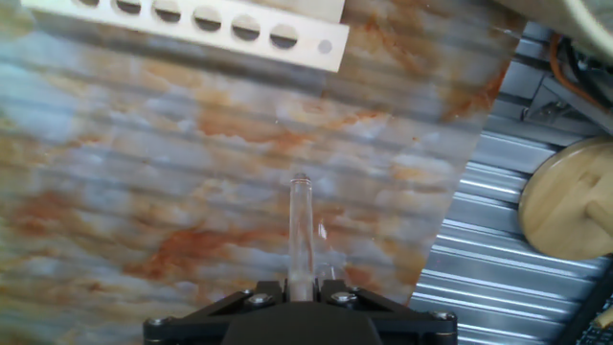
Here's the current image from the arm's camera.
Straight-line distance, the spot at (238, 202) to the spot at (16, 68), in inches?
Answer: 10.0 in
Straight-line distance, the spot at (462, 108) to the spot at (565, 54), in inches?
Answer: 4.0 in
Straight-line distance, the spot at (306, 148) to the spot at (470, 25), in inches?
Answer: 7.8 in
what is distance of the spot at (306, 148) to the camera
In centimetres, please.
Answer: 46.4 cm
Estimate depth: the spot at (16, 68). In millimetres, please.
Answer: 417 mm
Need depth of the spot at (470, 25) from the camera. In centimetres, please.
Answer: 40.5 cm
